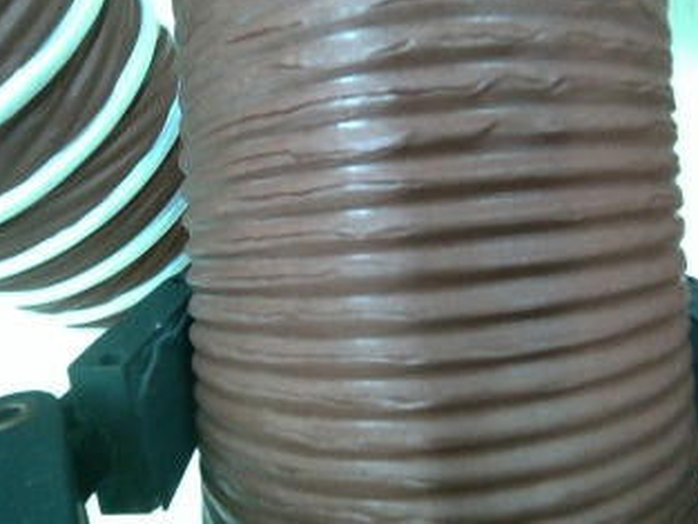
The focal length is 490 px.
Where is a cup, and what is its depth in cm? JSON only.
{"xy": [431, 257], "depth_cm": 5.3}
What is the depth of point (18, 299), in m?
0.118
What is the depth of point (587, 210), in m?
0.056
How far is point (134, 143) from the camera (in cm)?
10.7
